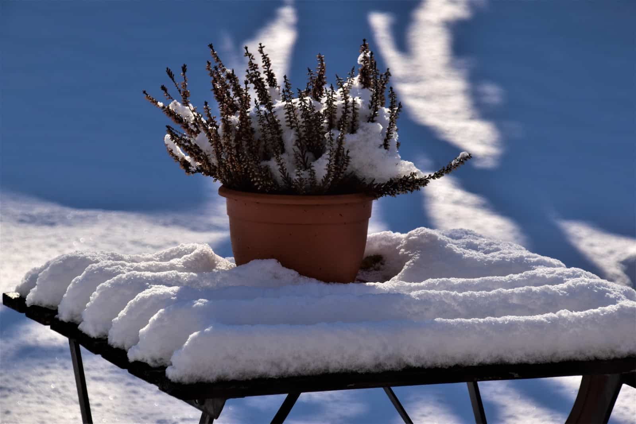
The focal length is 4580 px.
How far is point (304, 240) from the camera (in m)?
5.656
